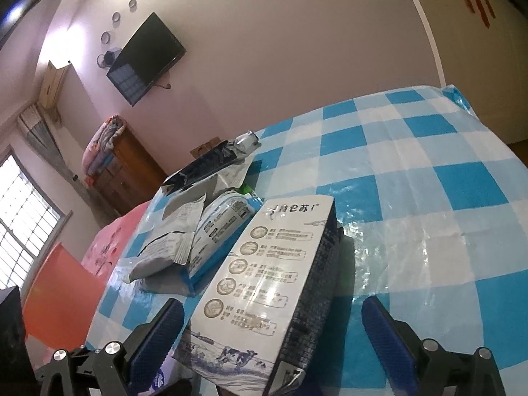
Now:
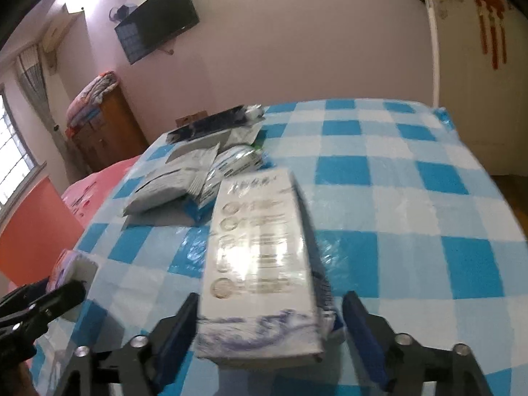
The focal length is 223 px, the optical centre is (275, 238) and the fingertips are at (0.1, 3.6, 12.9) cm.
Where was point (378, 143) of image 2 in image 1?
[387, 151]
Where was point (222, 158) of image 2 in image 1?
[208, 213]
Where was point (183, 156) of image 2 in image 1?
[173, 214]
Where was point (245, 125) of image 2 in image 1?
[236, 161]
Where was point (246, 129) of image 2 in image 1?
[237, 166]
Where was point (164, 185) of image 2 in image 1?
[155, 253]
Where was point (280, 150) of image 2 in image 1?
[274, 185]
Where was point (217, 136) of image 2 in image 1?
[205, 183]
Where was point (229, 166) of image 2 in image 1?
[213, 224]
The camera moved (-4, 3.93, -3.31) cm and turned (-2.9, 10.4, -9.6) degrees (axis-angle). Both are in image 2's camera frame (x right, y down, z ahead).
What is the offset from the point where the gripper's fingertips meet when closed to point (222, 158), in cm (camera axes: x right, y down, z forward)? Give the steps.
In image 1: (208, 213)
Lens distortion: small
Corrected for the turn = (208, 213) rotated by (2.9, -10.4, 9.6) degrees = (167, 184)
Disparity in x = 167 - 222 = -55 px
Pixels from centre = 167 - 275 = -108 px
Depth = (focal length × move right - pixels from centre × move ahead) / disparity = (223 × (-4) - (-108) × (-3.31)) / (-55) = (-892 - 357.48) / (-55) = -1249.48 / (-55) = 22.7 cm
Right of the camera ≈ -5.7 cm
Down from the camera ≈ -8.7 cm
Offset = (right, down, depth) - fingertips = (-5.7, -8.7, 22.7) - (0.1, 3.6, 12.9) = (-5.8, -12.3, 9.8) cm
If I closed now, would that point be between the fingertips? no
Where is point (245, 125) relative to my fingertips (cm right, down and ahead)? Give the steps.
In image 1: (236, 161)
Lens distortion: significant, but it mostly cancels in the depth
Corrected for the turn = (236, 161) rotated by (2.9, -10.4, 9.6) degrees = (207, 135)
Disparity in x = 207 - 245 = -38 px
Pixels from centre = 207 - 275 = -68 px
Depth = (focal length × move right - pixels from centre × move ahead) / disparity = (223 × (-4) - (-68) × (-3.31)) / (-38) = (-892 - 225.08) / (-38) = -1117.08 / (-38) = 29.4 cm
Right of the camera ≈ -4.3 cm
Down from the camera ≈ -16.4 cm
Offset = (right, down, depth) - fingertips = (-4.3, -16.4, 29.4) - (0.1, 3.6, 12.9) = (-4.4, -20.0, 16.5) cm
If I closed now, would that point be between the fingertips? no
